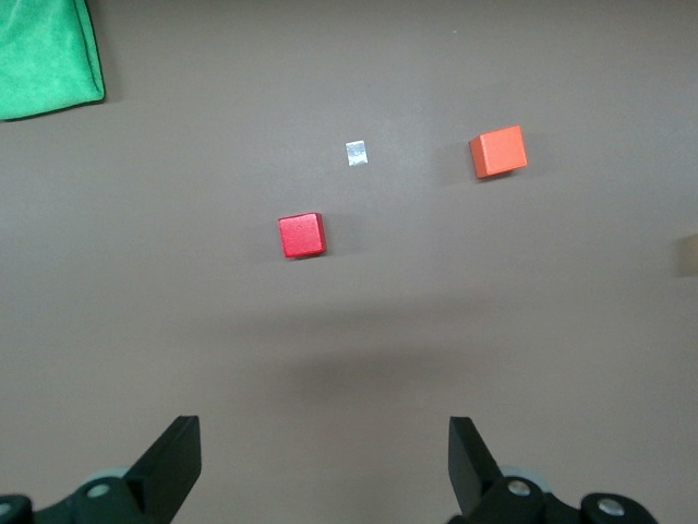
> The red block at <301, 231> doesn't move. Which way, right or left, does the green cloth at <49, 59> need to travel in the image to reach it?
right
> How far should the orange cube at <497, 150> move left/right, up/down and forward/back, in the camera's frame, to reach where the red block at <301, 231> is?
236 mm left / 96 mm down / 20 mm forward
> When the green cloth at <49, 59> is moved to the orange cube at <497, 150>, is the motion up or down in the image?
down
